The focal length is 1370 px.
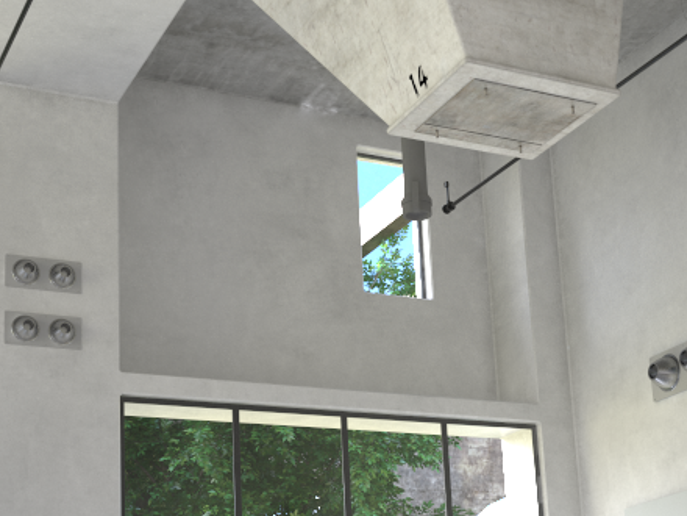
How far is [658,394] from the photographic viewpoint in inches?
527

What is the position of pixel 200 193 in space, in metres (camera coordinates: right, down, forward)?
(-1.48, -0.66, 14.58)

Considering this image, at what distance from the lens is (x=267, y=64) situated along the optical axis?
47.9ft

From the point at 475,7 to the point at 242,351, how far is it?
19.9 feet

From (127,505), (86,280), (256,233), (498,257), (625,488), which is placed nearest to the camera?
(86,280)

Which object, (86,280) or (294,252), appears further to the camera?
(294,252)

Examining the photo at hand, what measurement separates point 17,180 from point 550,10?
18.8ft

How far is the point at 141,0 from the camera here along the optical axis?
11924 millimetres

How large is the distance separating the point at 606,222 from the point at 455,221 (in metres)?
1.98

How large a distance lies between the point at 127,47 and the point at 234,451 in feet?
12.4

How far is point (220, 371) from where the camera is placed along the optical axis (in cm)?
1399

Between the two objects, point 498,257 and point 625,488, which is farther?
point 498,257

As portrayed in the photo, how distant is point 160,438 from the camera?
108 feet

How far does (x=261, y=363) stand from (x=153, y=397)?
1674 mm

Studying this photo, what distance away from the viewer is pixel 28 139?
43.0 feet

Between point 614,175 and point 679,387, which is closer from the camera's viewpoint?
point 679,387

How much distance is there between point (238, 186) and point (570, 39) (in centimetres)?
615

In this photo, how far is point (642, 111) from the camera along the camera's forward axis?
14.3 m

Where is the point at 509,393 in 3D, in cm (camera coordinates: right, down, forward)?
(185, 150, 1511)

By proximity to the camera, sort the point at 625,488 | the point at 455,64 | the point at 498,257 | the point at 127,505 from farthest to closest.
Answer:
1. the point at 127,505
2. the point at 498,257
3. the point at 625,488
4. the point at 455,64

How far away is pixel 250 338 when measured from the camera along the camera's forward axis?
14.3 meters

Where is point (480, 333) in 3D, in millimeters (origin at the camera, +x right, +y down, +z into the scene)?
(1551, 860, 15501)

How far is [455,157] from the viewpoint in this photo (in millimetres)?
16171
